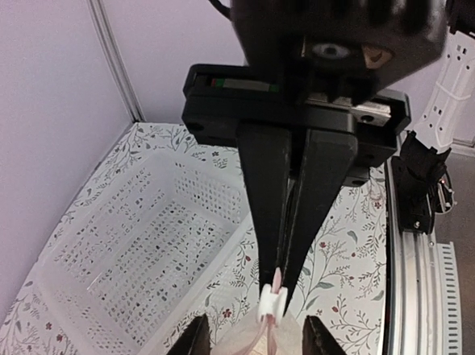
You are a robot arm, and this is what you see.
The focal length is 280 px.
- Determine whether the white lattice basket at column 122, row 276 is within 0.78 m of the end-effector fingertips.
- yes
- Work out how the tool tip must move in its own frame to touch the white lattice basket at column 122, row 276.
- left by 0.244 m; down by 0.250 m; forward by 0.272 m
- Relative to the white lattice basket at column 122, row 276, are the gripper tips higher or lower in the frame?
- lower
